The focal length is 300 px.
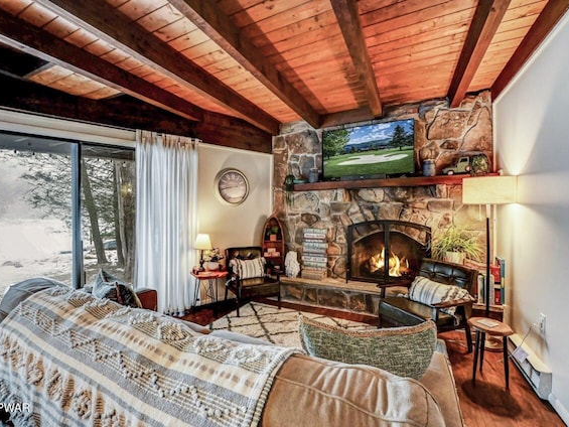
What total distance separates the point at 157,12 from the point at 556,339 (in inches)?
140

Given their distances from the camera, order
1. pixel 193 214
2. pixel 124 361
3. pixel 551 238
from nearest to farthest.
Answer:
pixel 124 361 → pixel 551 238 → pixel 193 214

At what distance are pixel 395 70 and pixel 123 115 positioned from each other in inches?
123

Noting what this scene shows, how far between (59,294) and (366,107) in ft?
13.0

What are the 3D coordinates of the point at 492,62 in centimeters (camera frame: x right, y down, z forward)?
(208, -151, 306)

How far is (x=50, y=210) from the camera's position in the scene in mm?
3152

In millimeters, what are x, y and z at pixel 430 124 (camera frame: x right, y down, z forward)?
(1905, -1166, 3989)

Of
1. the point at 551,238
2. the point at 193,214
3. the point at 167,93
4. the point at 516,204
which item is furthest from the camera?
the point at 193,214

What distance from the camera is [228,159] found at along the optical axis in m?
4.62

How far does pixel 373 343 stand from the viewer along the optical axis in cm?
110

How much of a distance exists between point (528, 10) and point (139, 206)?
4078 mm

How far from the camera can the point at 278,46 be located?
8.45 feet

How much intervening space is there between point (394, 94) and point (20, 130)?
4.09 meters

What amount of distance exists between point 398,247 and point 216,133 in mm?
3065

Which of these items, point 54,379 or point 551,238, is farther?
point 551,238

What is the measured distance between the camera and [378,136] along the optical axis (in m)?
4.21

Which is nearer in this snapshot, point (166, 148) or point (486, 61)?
point (486, 61)

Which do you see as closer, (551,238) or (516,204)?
(551,238)

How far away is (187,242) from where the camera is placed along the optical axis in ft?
13.3

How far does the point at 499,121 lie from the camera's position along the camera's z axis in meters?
3.49

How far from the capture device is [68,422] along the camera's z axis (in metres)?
1.08

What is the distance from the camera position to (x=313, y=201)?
468cm

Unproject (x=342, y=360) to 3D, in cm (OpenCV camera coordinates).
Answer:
(21, 52, 108)
